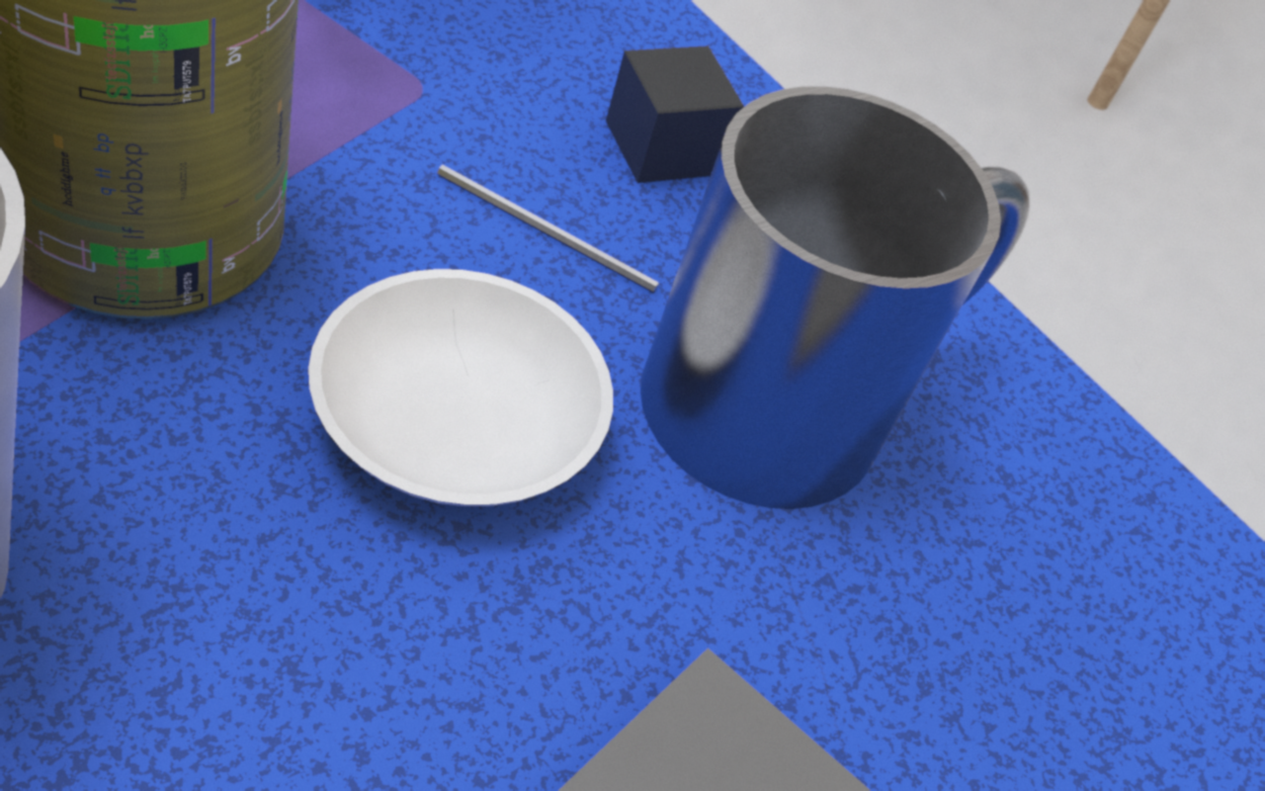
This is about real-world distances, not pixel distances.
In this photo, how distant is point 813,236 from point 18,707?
0.23m

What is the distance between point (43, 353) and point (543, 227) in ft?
0.47

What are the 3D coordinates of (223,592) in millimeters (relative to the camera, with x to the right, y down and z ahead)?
(-94, 45, 346)

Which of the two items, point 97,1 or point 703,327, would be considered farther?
point 703,327

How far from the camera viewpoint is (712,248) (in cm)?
35.7

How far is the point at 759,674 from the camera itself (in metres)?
0.36

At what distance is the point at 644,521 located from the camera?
15.20 inches

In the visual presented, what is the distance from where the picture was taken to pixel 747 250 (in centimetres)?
34.4

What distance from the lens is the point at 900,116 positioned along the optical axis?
378mm

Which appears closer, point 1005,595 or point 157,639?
point 157,639

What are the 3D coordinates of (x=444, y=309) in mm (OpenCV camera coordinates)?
(-51, -23, 404)

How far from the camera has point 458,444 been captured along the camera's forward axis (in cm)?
38.4

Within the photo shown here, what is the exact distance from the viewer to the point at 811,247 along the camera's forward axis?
0.42m

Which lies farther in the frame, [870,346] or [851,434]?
[851,434]

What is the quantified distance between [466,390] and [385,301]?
32 mm

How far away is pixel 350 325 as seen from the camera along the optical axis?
0.39 m

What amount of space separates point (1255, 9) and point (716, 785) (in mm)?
2082
